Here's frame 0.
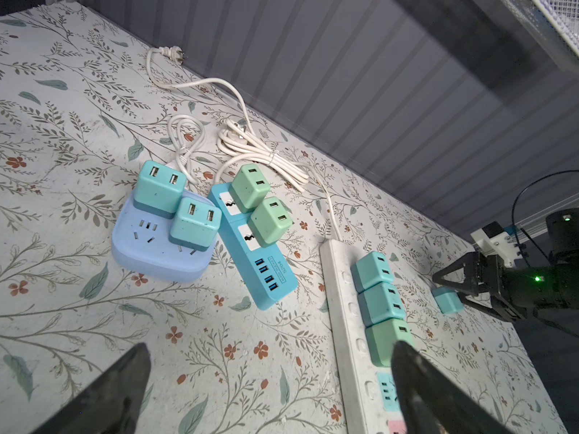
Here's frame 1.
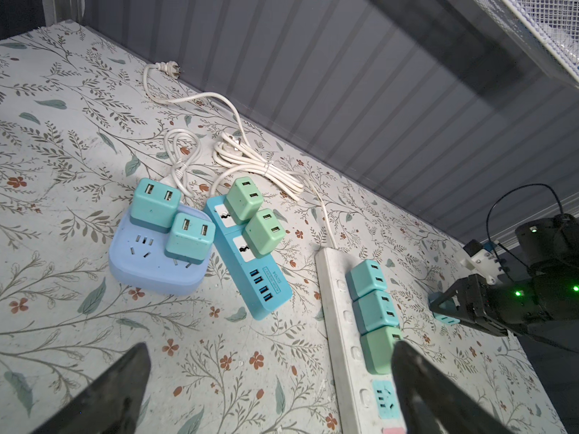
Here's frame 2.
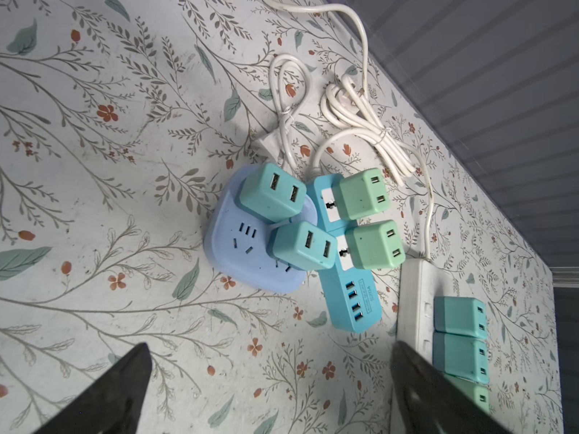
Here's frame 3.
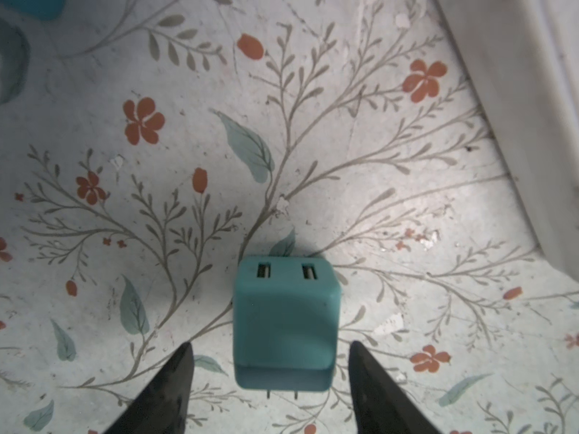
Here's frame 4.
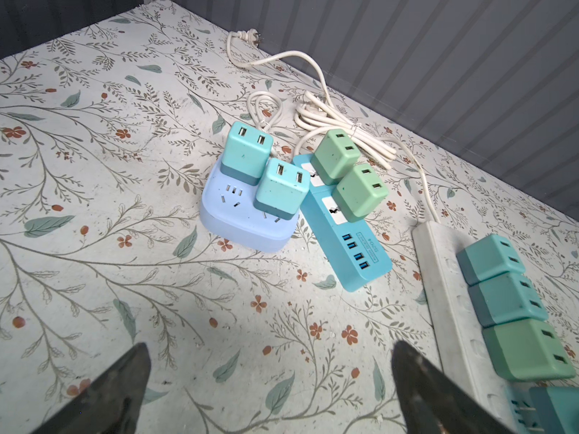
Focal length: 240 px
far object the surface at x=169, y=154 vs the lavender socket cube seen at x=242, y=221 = the surface at x=169, y=154
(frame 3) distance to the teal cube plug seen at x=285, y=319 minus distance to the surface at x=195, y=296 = -3 cm
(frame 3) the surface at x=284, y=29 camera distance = 8 cm
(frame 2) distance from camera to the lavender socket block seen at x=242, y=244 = 20 cm
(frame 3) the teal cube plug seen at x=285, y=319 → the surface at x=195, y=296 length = 5 cm
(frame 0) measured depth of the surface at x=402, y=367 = 9 cm
